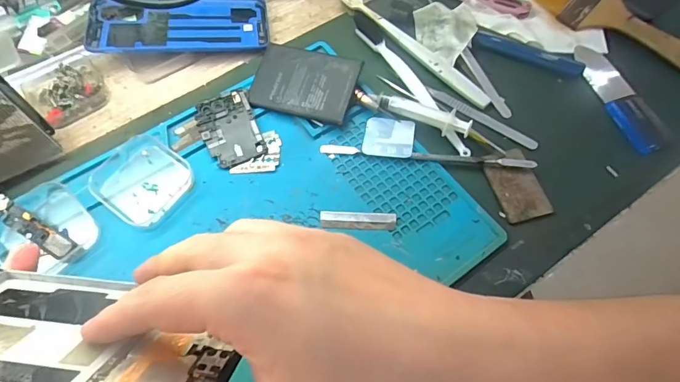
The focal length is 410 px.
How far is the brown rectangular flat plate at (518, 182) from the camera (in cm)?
32.6
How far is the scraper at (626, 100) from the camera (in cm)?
36.6
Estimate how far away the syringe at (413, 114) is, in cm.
34.6
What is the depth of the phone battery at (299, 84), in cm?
35.8
